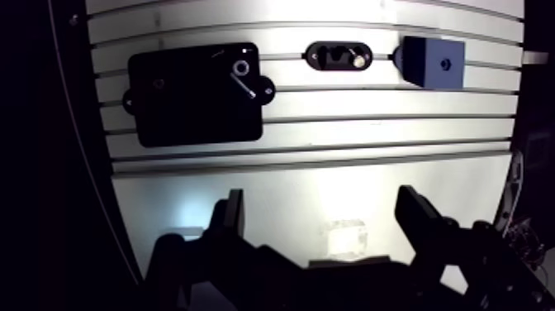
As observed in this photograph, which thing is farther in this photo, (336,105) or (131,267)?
(131,267)

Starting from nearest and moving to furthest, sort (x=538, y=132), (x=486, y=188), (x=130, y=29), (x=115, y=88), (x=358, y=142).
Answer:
(x=130, y=29)
(x=115, y=88)
(x=358, y=142)
(x=486, y=188)
(x=538, y=132)

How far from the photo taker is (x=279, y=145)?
510 millimetres

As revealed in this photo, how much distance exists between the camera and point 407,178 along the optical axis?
531 mm

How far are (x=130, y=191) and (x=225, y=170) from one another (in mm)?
175

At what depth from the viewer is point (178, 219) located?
542 mm

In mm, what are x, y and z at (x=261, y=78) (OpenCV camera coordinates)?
(-6, -120, 464)

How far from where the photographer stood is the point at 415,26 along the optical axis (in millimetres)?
440

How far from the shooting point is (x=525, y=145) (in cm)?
160.6

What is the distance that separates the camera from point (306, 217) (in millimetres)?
550

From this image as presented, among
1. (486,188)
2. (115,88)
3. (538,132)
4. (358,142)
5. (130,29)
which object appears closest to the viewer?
(130,29)

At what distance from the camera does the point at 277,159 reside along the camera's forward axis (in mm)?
520

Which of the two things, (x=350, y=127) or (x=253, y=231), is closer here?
(x=350, y=127)

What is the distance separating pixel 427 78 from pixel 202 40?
33.4 cm

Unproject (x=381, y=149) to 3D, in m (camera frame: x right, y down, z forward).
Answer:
(0.199, -0.016, 0.521)

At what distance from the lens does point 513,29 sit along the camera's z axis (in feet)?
1.417

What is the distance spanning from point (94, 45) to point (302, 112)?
35.7 centimetres

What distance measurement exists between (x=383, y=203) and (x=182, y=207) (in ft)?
1.181

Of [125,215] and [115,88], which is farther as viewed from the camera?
[125,215]

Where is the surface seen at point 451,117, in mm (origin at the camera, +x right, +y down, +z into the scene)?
(339, -74, 503)

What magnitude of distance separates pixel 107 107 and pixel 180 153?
0.147 m

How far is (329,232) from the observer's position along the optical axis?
564 mm

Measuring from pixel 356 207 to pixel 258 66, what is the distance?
0.970ft
